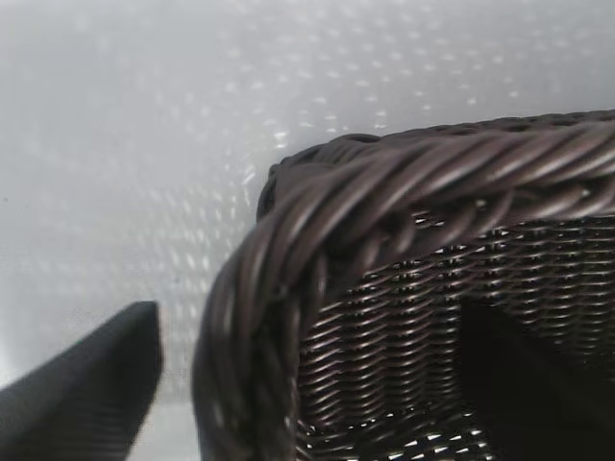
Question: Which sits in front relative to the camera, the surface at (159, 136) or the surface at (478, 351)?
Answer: the surface at (478, 351)

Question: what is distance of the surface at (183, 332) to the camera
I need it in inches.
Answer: Maybe 8.3 inches.

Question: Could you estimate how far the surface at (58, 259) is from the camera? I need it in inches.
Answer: Estimated at 7.3 inches.

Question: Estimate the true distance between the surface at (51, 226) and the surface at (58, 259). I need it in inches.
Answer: Straight line: 0.5 inches.

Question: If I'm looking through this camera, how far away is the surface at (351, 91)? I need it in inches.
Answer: 7.9 inches or so.

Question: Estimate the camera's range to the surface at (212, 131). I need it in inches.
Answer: About 7.4 inches from the camera.

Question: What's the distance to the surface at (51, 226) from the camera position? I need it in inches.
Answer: Somewhere near 7.1 inches.

